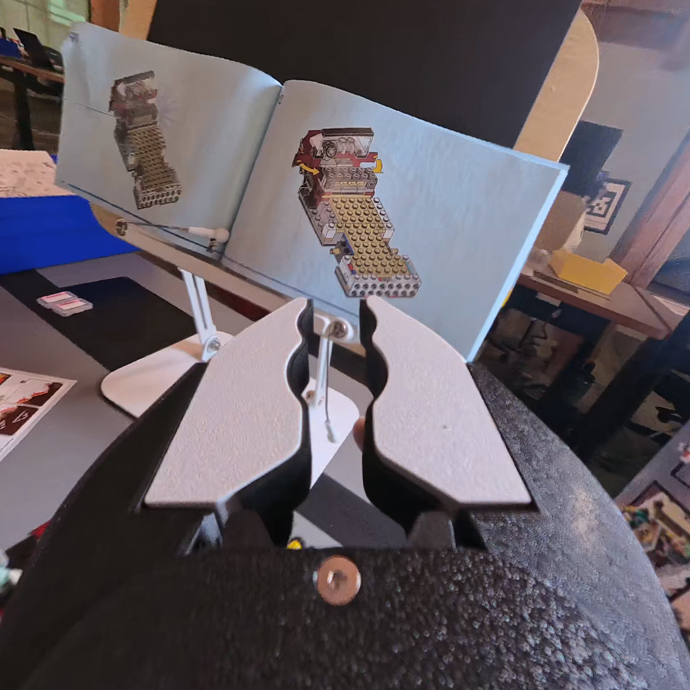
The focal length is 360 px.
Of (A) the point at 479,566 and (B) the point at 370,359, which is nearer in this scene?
(A) the point at 479,566

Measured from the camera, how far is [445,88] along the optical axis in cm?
20.9

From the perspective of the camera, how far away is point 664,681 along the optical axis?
4.7cm

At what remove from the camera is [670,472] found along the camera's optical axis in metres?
0.27

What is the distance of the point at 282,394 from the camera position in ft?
0.28

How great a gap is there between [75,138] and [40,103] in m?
5.55

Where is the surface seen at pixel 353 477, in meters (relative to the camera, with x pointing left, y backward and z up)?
(-0.008, -0.342, -0.120)

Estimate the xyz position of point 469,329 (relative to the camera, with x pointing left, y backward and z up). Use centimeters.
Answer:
(-7.4, -21.8, 1.0)

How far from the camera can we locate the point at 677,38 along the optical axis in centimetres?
332.1

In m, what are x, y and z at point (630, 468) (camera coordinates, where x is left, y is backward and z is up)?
(-1.317, -1.741, -0.564)

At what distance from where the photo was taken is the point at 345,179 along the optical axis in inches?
8.54

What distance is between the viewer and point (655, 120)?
11.630 feet

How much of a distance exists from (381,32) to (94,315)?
1.377ft

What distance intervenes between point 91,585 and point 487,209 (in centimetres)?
22.4

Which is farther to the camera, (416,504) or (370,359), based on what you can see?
(370,359)

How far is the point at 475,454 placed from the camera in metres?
0.07

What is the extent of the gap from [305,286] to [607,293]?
156.1 cm

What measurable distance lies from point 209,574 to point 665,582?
0.35 m

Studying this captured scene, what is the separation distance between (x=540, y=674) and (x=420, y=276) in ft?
0.64

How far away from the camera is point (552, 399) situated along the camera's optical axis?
5.766 ft
